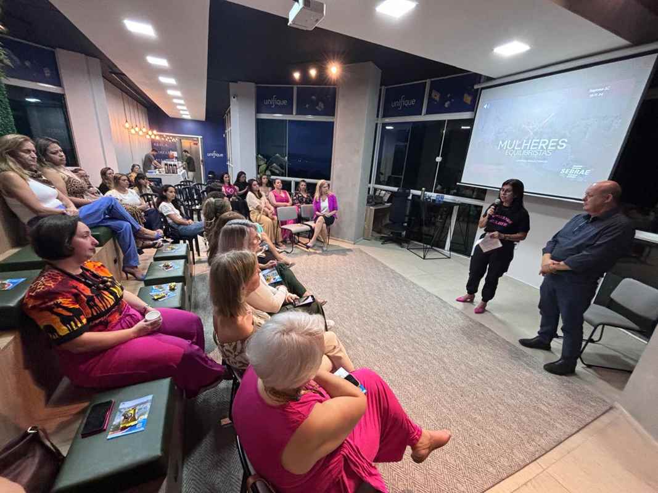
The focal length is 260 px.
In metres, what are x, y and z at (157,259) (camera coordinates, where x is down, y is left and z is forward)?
(0.14, 1.79, 2.68)

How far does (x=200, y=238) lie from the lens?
5598 mm

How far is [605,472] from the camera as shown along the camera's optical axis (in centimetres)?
149

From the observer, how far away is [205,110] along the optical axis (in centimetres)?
1069

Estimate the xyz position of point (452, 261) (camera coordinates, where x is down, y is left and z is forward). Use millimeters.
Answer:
(282, -2303, 4797)

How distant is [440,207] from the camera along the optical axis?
205 inches

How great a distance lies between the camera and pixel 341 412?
2.86 ft

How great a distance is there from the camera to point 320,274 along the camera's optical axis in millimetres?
3834

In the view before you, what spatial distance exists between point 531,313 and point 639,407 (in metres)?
1.45

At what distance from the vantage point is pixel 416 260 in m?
4.76

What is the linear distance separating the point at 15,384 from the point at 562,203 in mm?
5241

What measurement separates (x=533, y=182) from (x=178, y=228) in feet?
16.3

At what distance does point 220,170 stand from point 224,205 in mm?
12792

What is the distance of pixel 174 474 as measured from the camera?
1.14m

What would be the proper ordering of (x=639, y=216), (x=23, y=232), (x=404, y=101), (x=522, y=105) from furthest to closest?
(x=404, y=101)
(x=522, y=105)
(x=639, y=216)
(x=23, y=232)

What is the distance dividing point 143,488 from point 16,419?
62 cm

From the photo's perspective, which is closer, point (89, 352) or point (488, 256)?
point (89, 352)

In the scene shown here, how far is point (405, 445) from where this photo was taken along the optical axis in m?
1.25

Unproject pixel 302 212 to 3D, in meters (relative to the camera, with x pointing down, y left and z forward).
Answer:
(-0.68, 0.53, 5.09)

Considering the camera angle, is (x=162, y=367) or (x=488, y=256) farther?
(x=488, y=256)

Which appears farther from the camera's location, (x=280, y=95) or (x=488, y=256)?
(x=280, y=95)

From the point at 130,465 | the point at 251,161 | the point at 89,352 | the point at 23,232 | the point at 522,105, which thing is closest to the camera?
the point at 130,465

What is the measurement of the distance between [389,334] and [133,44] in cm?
540
